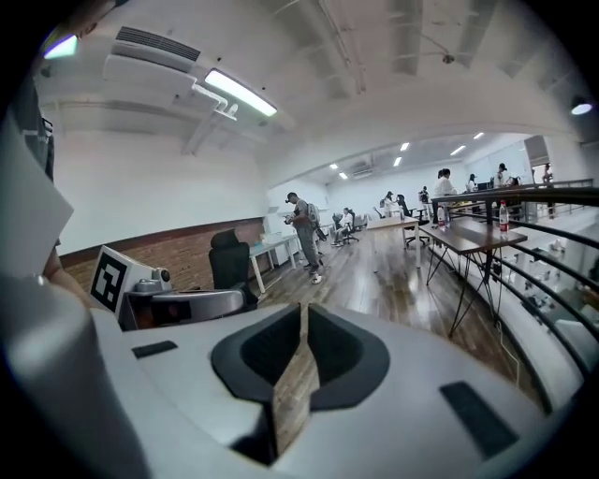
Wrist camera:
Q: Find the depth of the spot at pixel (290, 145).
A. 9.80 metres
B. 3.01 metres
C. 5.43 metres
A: B
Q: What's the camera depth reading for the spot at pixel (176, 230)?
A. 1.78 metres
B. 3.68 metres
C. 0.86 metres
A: A
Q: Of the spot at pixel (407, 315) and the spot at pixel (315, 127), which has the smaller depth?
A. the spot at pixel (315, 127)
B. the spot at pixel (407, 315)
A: B
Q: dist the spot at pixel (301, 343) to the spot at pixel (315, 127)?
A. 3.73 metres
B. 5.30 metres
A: A
